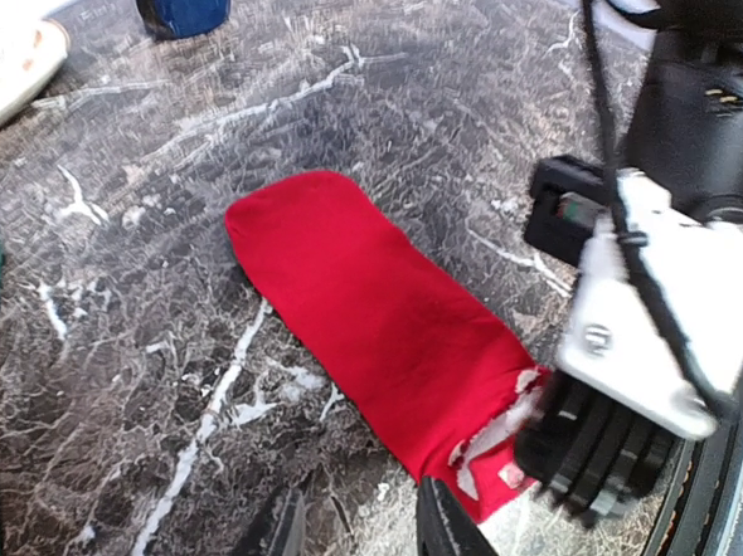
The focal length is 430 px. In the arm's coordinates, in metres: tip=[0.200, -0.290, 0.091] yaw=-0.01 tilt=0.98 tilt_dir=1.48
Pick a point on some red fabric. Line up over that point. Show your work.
Red fabric: pixel (427, 362)
Spot straight below the gripper: (335, 504)
Gap right in the picture ≈ 0.040 m
Gap up in the picture ≈ 0.061 m
Picture right, in the arm's axes = (cos(yaw), sin(yaw)) = (cos(-0.01), sin(-0.01)) = (1.000, -0.010)
Picture up, in the arm's axes = (-sin(yaw), cos(yaw)) = (0.010, 1.000)
Move = gap right · picture right + gap up · picture up = 0.040 · (1.000, -0.010) + 0.061 · (0.010, 1.000) = (0.041, 0.061) m
Goal = tip + move = (0.200, -0.290) + (0.041, 0.061) = (0.241, -0.229) m
Distance to move = √(0.041² + 0.061²) = 0.073 m
Lined up to begin with (within 0.02 m)? 0.073 ≥ 0.02, so no
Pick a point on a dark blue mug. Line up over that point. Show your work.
Dark blue mug: pixel (183, 1)
Spot straight below the gripper: (335, 504)
Gap right in the picture ≈ -0.131 m
Gap up in the picture ≈ 0.339 m
Picture right, in the arm's axes = (cos(yaw), sin(yaw)) = (cos(-0.01), sin(-0.01)) = (1.000, -0.010)
Picture up, in the arm's axes = (-sin(yaw), cos(yaw)) = (0.010, 1.000)
Move = gap right · picture right + gap up · picture up = -0.131 · (1.000, -0.010) + 0.339 · (0.010, 1.000) = (-0.128, 0.340) m
Goal = tip + move = (0.200, -0.290) + (-0.128, 0.340) = (0.072, 0.050) m
Distance to move = √((-0.128)² + 0.340²) = 0.363 m
Lined up to begin with (within 0.02 m)? 0.363 ≥ 0.02, so no
